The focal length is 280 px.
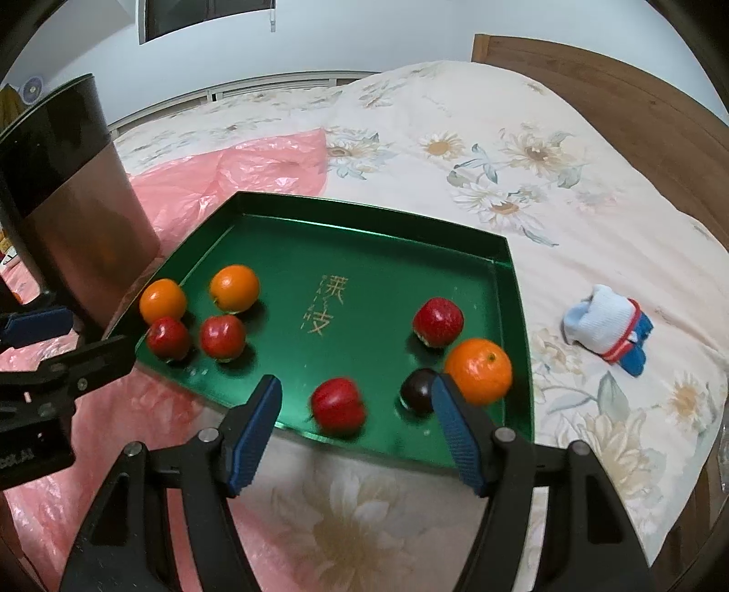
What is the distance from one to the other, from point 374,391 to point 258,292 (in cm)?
11.2

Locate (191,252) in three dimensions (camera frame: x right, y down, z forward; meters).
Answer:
(-0.161, -0.050, 0.233)

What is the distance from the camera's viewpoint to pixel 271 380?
0.11m

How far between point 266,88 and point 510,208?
5.950 ft

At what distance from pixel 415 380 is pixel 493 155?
446 mm

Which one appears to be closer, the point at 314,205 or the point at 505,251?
the point at 505,251

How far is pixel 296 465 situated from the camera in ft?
0.45

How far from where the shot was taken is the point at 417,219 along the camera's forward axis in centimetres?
26.0

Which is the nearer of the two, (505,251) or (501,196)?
(505,251)

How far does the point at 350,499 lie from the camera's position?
0.12 m

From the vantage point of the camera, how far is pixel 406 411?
0.546 feet

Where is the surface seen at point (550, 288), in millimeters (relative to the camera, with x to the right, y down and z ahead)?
(200, -17, 241)

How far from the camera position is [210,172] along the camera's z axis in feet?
1.20

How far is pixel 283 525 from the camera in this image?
0.11 meters

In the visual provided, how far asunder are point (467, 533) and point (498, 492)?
4.15 inches

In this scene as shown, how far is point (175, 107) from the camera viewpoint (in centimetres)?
122.6

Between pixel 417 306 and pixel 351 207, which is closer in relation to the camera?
pixel 417 306
